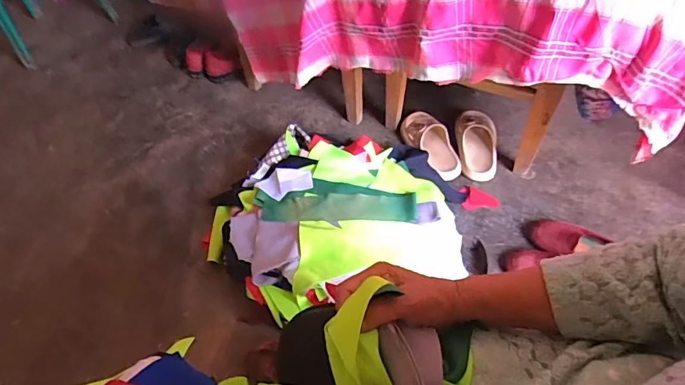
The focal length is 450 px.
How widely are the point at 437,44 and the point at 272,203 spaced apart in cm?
46.1

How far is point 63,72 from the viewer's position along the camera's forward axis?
4.747 feet

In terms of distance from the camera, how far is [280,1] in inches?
40.59

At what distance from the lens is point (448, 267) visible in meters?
0.905

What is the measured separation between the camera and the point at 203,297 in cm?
96.4

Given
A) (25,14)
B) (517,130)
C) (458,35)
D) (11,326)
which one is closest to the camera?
(458,35)

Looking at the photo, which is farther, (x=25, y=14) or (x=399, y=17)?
(x=25, y=14)

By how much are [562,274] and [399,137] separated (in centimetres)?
80.4

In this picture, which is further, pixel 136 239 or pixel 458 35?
pixel 136 239

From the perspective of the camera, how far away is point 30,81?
4.615ft

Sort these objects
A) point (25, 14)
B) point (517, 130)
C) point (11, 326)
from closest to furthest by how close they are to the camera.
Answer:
point (11, 326) < point (517, 130) < point (25, 14)

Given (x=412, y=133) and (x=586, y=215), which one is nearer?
(x=586, y=215)

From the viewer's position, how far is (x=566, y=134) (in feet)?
3.742

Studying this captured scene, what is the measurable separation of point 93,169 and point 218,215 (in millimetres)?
412

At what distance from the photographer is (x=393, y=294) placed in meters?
0.377

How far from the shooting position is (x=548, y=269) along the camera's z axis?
40.2cm

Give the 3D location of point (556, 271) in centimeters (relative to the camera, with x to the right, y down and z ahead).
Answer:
(19.0, 7.0, 39.6)

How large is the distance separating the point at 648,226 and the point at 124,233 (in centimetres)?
118.7

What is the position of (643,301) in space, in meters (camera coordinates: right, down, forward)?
(0.244, 0.089, 0.363)

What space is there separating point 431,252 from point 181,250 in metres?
0.567

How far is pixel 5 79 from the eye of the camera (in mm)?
1420

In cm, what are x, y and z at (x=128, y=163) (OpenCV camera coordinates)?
(-56.9, -7.8, 118.8)

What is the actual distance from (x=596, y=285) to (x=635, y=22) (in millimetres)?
432
